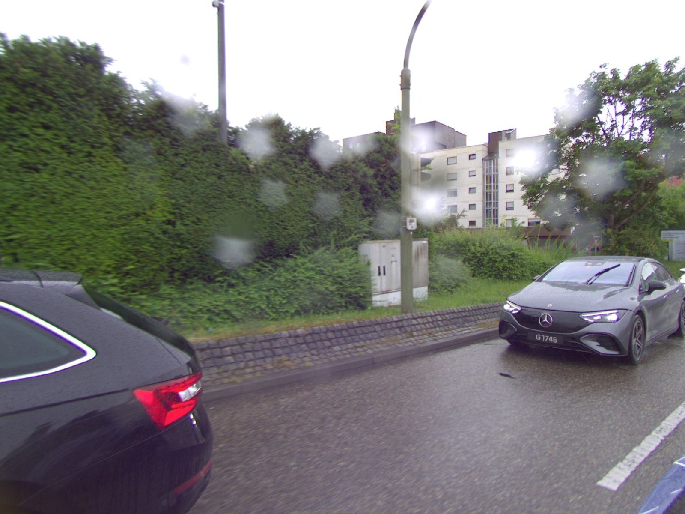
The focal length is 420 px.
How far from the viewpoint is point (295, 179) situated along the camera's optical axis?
8178 millimetres

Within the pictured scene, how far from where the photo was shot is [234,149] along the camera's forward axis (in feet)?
23.0

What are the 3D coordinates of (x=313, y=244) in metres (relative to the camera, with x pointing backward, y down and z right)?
(-8.37, -0.23, -0.57)

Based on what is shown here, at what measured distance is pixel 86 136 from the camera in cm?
549

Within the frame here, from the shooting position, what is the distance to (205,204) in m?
6.47

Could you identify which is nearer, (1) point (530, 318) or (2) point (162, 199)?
(2) point (162, 199)

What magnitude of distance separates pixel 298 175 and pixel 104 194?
358 cm

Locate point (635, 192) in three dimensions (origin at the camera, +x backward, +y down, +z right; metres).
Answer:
(-20.16, -2.94, 14.03)

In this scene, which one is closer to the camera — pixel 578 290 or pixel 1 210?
pixel 1 210

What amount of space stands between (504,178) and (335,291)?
219 ft

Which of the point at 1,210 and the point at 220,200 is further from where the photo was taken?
the point at 220,200

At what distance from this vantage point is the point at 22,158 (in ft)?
16.2

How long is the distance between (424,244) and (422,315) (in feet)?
9.65

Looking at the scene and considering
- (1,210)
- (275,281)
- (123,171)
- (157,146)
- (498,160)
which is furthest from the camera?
(498,160)

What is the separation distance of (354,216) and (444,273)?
10.6 feet

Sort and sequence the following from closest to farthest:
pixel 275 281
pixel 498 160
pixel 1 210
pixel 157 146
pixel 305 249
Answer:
pixel 1 210 → pixel 157 146 → pixel 275 281 → pixel 305 249 → pixel 498 160

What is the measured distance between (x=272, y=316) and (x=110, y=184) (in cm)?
285

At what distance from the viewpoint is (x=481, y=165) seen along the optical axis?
70090 mm

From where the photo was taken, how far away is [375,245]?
8922 mm

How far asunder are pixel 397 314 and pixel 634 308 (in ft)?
11.4

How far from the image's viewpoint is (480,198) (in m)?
70.3

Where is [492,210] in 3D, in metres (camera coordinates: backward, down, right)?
(-73.09, -7.82, 25.90)

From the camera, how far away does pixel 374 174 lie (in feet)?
37.0
